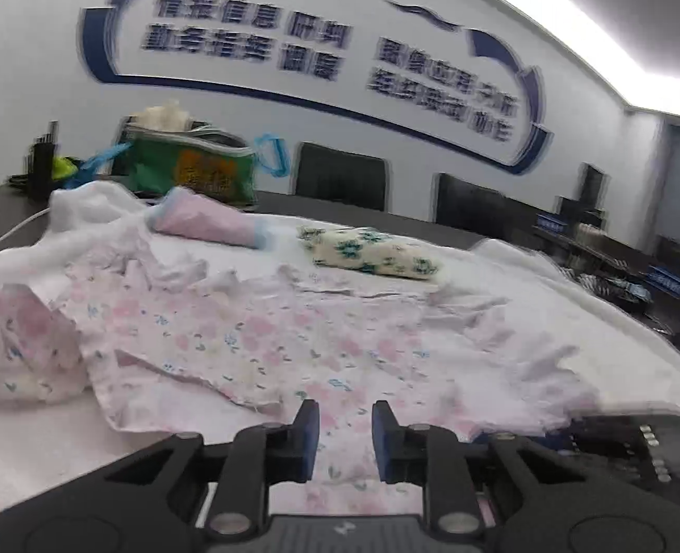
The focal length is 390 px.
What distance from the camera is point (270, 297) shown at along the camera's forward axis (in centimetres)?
38.6

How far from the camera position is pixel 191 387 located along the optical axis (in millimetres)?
225

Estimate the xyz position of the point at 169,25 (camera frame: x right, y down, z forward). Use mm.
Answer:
(-1131, -1715, 2021)

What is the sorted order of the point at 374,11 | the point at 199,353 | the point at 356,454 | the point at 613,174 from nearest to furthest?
1. the point at 356,454
2. the point at 199,353
3. the point at 374,11
4. the point at 613,174

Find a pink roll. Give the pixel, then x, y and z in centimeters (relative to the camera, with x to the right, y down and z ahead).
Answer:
(211, 224), at (-17.9, -7.5, 51.8)

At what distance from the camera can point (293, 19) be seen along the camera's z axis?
226.3cm

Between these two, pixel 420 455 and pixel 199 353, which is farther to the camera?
pixel 199 353

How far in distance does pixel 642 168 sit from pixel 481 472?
4833mm

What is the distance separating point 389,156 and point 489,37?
4.813 ft

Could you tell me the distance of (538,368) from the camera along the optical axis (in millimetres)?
328

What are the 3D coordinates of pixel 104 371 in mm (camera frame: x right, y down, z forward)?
(-125, 46, 173)

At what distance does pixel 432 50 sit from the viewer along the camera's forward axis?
262.4 cm

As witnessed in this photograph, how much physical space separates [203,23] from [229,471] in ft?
9.267

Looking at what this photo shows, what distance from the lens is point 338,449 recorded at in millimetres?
204

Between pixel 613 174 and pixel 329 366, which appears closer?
pixel 329 366

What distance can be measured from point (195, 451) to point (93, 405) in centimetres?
14.6

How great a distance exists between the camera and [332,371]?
0.284 m

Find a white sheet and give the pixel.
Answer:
(6, 441)

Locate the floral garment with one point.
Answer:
(263,336)

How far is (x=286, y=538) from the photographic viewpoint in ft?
0.169

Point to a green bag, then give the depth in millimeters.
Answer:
(194, 164), 713 millimeters
